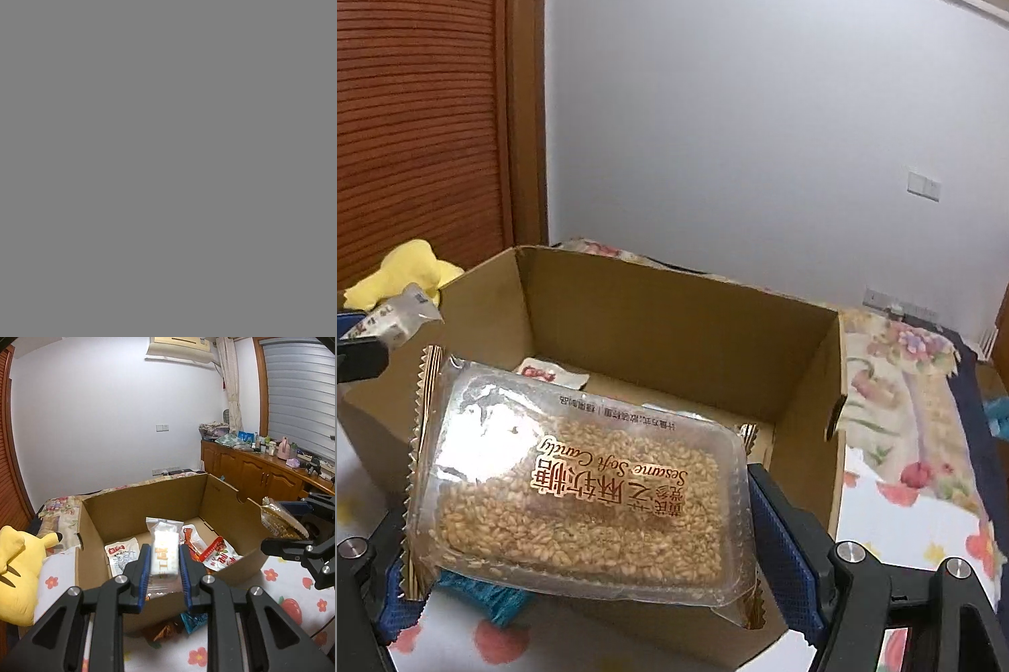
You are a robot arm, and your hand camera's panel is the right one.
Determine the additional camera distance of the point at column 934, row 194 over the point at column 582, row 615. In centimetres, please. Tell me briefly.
The point at column 934, row 194 is 137.7 centimeters farther back.
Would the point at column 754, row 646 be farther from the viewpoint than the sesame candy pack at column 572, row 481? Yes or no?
yes
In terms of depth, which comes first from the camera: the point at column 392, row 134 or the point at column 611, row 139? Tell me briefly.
Should be the point at column 392, row 134.
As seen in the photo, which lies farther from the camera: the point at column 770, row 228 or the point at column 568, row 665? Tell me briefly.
The farther one is the point at column 770, row 228.
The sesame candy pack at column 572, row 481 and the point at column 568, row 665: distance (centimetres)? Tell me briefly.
18.9 centimeters
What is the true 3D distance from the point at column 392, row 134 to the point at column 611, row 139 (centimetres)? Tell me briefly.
Looks like 143.7 centimeters.
